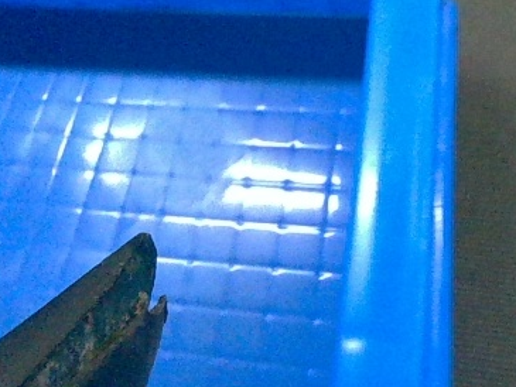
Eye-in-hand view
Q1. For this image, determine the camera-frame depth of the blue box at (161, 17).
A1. 34.0cm

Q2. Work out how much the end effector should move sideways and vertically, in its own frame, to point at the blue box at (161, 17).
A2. 11.5cm to the left; 4.7cm down

